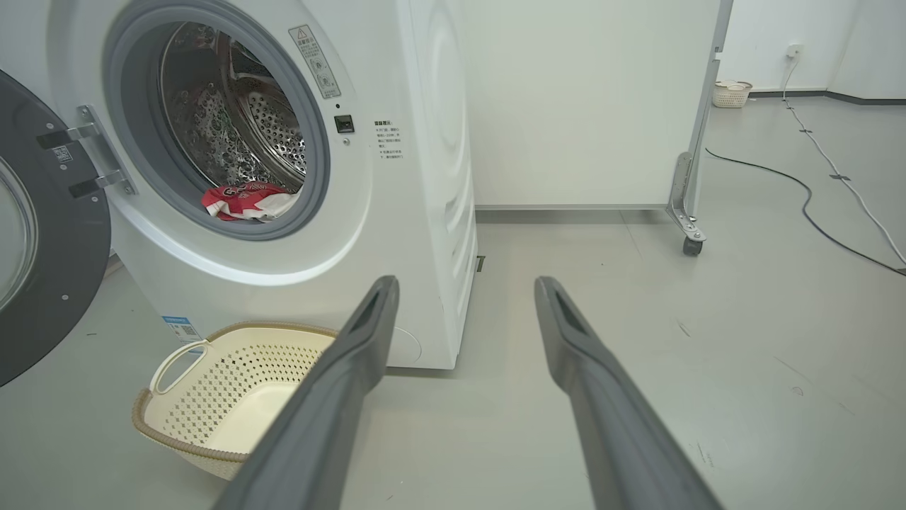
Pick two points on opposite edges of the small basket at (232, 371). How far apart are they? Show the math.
Real span ≈ 23.5 cm
Opposite edges: (175, 450), (268, 322)
Span in the image = √((268 - 175)² + (450 - 322)²) = 158 px
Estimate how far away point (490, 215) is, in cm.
122.3
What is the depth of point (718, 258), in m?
0.86
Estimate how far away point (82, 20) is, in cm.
37.7
